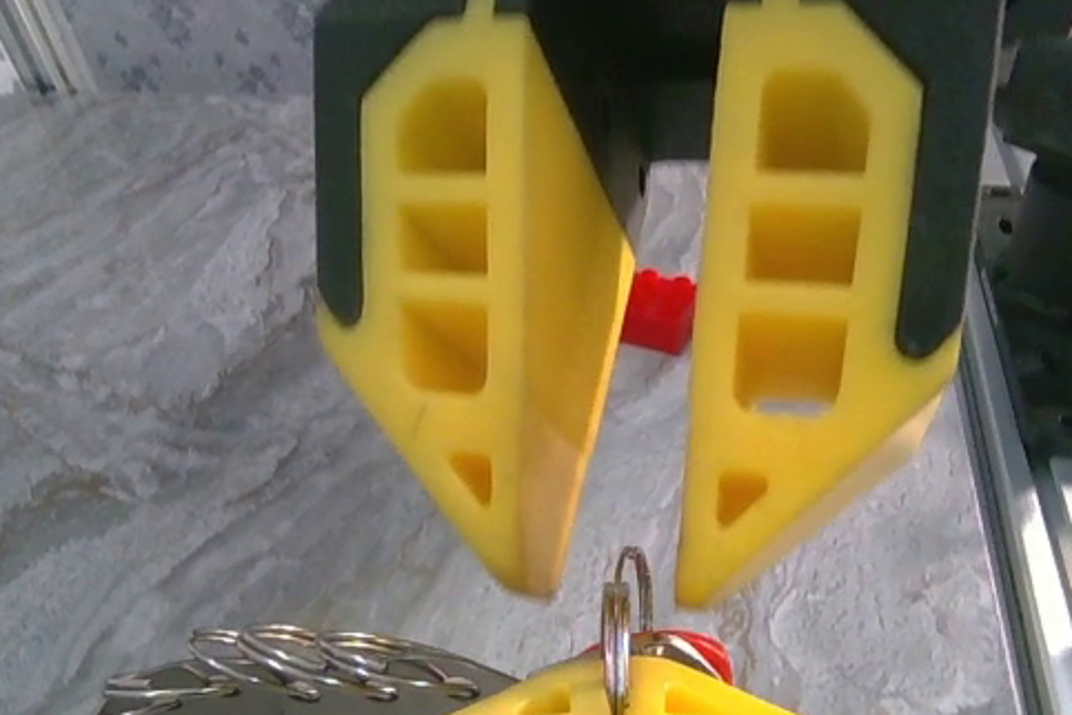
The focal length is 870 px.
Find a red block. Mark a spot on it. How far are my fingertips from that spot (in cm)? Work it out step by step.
Where the fingertips would meet: pixel (611, 713), depth ≈ 9.3 cm
Red block: pixel (660, 300), depth ≈ 38.9 cm
Ahead = object depth − fingertip depth = 38.9 − 9.3 = 29.6 cm
Right of the fingertips ≈ 2.6 cm
Down from the fingertips ≈ -7.3 cm
Distance = √(ahead² + right² + down²) = √(29.6² + 2.6² + (-7.3)²) = 30.6 cm
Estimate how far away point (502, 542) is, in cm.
9.5
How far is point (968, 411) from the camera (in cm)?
35.5
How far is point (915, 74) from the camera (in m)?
0.08
